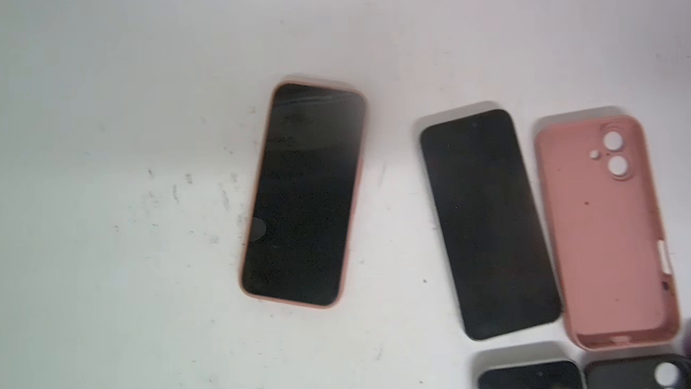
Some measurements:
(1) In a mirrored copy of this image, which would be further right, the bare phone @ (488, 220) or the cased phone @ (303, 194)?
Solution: The cased phone
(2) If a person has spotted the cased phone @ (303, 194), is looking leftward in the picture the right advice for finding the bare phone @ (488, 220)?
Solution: No
